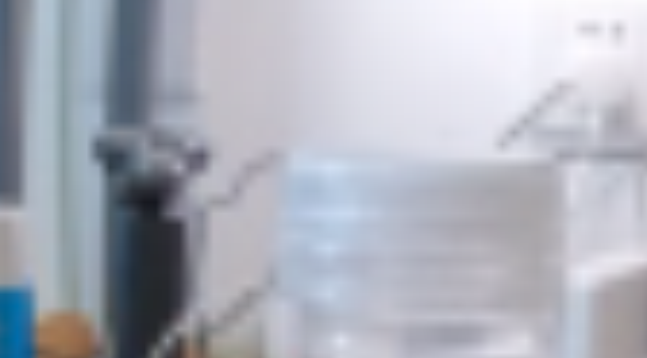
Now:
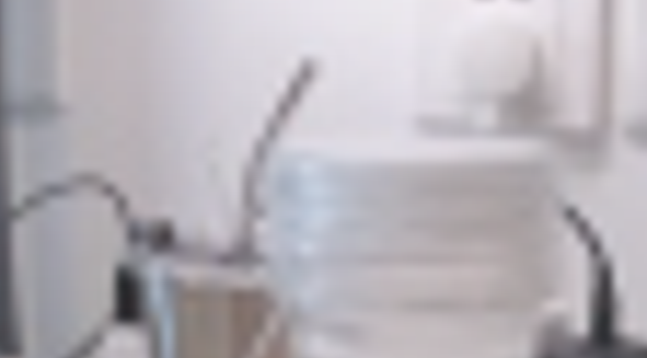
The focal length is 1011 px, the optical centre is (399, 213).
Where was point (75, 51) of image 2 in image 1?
[214, 51]
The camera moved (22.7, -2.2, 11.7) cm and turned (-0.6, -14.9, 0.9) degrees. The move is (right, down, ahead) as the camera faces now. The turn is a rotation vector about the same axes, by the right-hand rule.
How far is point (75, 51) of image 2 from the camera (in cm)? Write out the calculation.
Same point in image 1: (214, 51)
Lens distortion: too large to triangulate
Estimated depth: about 53.6 cm
